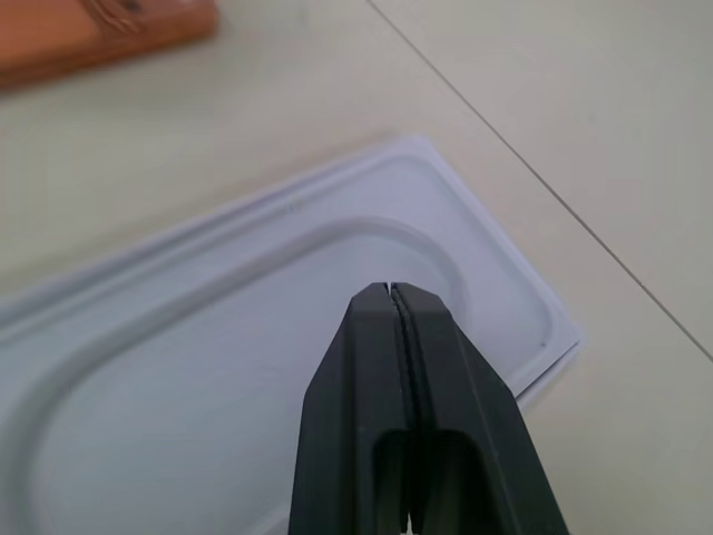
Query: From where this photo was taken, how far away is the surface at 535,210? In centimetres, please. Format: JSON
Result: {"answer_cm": 17.9}
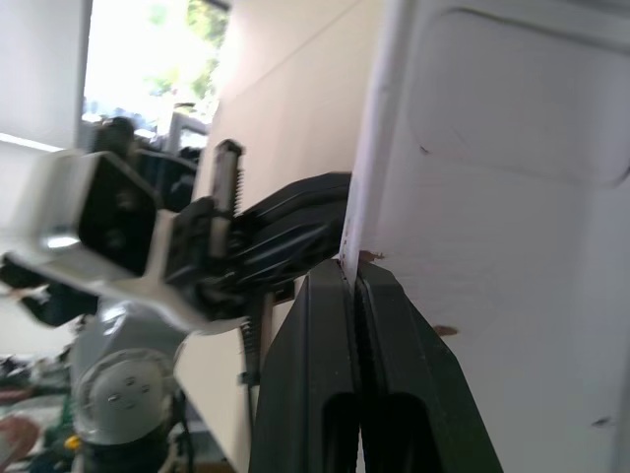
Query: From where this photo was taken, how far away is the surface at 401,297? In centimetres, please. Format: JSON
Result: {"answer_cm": 7.4}
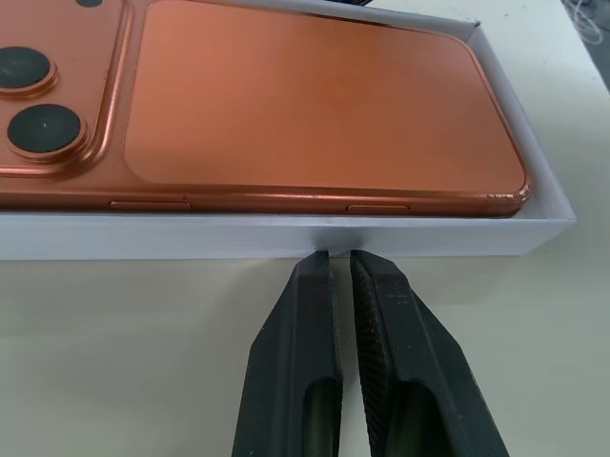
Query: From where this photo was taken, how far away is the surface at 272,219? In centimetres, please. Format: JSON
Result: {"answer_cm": 8.5}
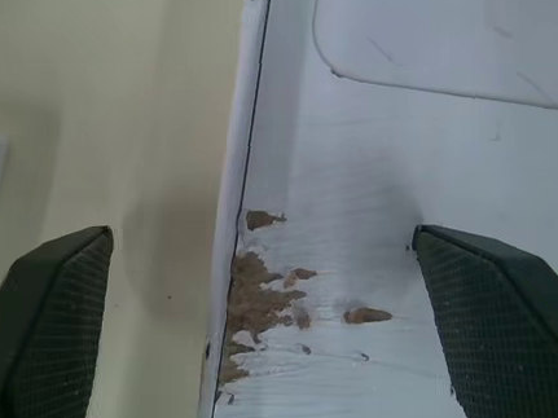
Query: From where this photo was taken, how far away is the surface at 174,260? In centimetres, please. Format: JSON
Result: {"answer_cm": 11.1}
